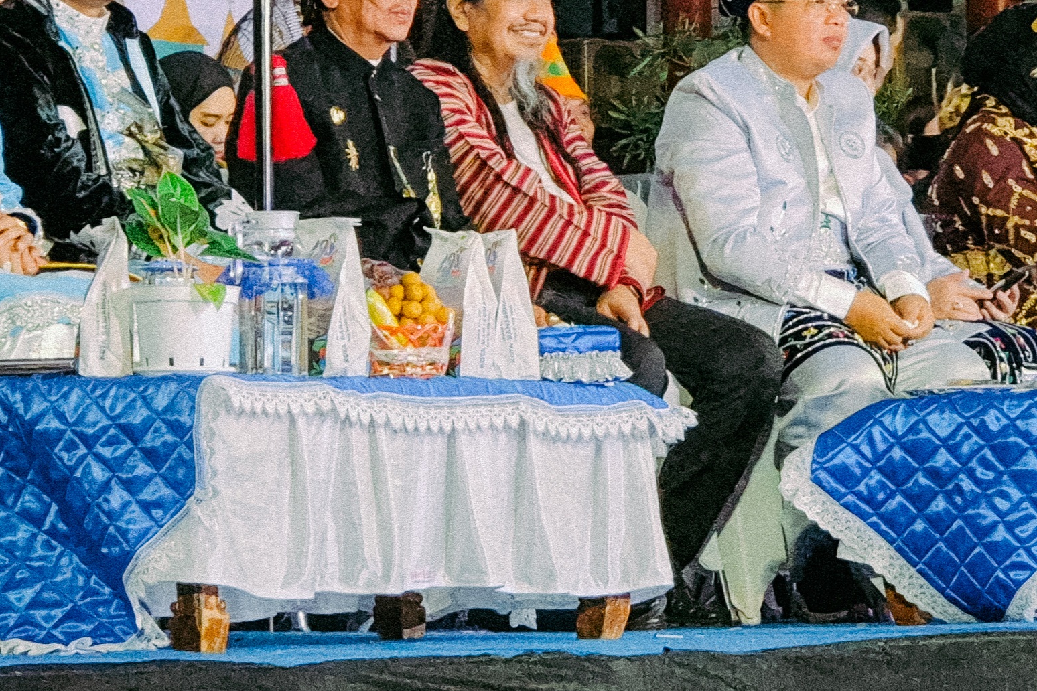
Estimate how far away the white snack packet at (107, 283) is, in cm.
734.1
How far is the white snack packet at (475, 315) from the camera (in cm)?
808.9
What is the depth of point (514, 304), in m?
8.159
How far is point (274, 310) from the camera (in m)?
7.341
